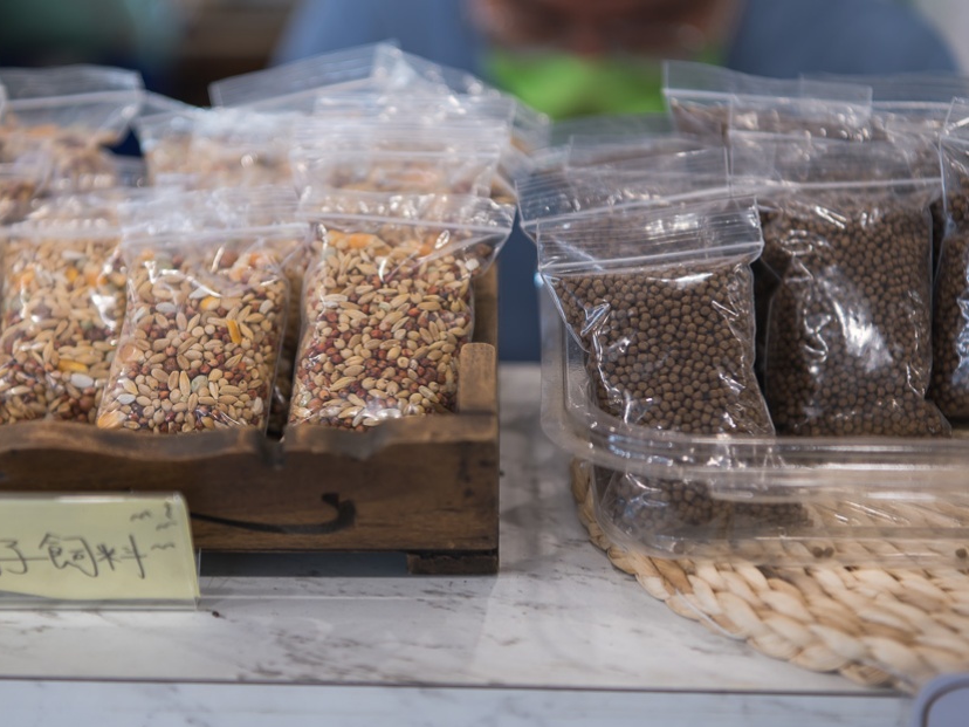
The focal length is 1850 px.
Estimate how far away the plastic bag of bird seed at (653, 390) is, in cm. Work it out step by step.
Opposite edges: (645, 208), (690, 531)
True size ~ 10.1 cm
Size in pixels = sqrt((690 - 645)**2 + (531 - 208)**2) = 326 px
Distance from the camera = focal length * true size / size in pixels = 1850 * 10.1 / 326 = 57.3 cm
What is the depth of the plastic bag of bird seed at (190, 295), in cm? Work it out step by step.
Opposite edges: (203, 191), (203, 431)
True size ~ 7.7 cm
Size in pixels = 431 - 191 = 240 px
Distance from the camera = focal length * true size / size in pixels = 1850 * 7.7 / 240 = 59.4 cm
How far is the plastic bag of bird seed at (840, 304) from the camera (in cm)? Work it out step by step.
Opposite edges: (838, 140), (838, 436)
True size ~ 9.4 cm
Size in pixels = 436 - 140 = 296 px
Distance from the camera = focal length * true size / size in pixels = 1850 * 9.4 / 296 = 58.8 cm
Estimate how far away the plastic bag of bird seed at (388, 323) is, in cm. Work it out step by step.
Opposite edges: (370, 191), (370, 427)
True size ~ 7.5 cm
Size in pixels = 427 - 191 = 236 px
Distance from the camera = focal length * true size / size in pixels = 1850 * 7.5 / 236 = 58.8 cm
